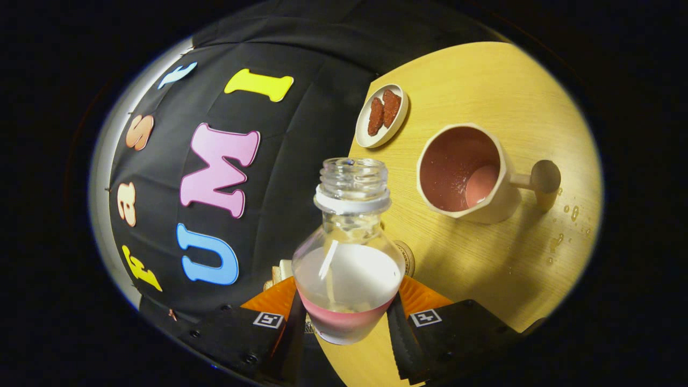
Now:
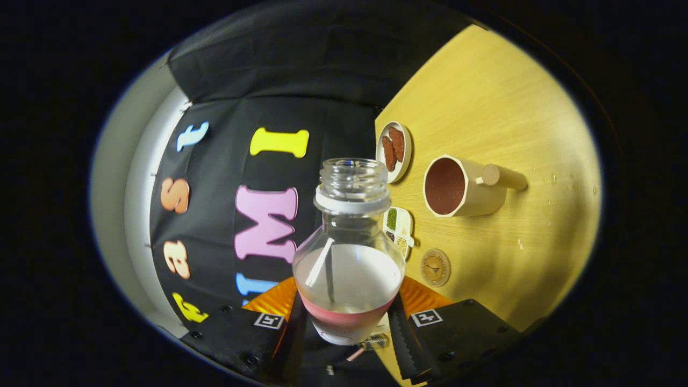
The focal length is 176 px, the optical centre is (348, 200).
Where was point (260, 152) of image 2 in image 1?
[234, 91]
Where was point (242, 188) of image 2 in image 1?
[202, 125]
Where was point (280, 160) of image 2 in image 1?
[252, 101]
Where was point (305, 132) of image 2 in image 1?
[290, 78]
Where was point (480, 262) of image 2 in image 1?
[452, 272]
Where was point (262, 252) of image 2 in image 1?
[207, 200]
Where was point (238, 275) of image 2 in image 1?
[180, 226]
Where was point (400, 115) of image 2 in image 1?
[401, 82]
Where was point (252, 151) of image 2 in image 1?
[227, 90]
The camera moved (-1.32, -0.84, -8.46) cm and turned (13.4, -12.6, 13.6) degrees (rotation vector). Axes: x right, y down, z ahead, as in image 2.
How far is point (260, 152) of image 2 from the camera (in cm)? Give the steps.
Same point in image 1: (234, 91)
Lens distortion: too large to triangulate
Estimated depth ≈ 75.1 cm
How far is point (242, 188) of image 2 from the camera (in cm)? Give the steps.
Same point in image 1: (202, 125)
Lens distortion: too large to triangulate
Estimated depth ≈ 70.6 cm
